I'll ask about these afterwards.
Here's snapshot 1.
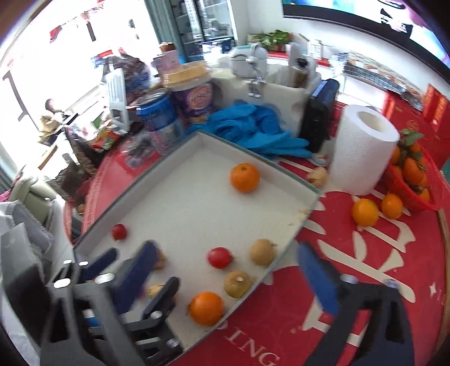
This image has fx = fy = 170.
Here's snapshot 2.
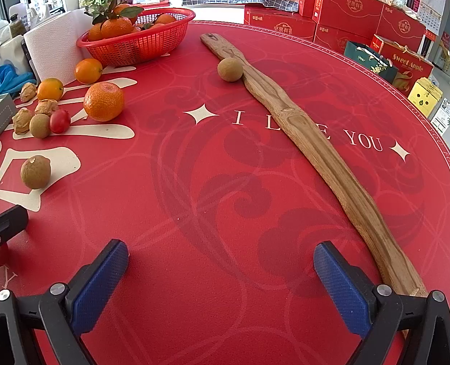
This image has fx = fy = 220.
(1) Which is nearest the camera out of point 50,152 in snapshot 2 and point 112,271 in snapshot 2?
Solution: point 112,271 in snapshot 2
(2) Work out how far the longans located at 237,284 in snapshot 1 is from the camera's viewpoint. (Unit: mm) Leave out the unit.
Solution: 139
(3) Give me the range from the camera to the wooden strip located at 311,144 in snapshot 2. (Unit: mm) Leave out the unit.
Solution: 149
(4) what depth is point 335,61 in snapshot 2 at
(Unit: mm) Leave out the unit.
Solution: 271
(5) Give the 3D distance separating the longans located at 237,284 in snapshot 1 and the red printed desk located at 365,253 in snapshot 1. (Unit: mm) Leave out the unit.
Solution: 154
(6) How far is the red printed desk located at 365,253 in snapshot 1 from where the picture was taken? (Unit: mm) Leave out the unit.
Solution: 146
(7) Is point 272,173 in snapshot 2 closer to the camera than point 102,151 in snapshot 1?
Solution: yes
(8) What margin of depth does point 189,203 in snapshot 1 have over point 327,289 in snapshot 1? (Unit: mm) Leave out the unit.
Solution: 159
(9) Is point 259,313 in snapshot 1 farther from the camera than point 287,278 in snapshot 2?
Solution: yes
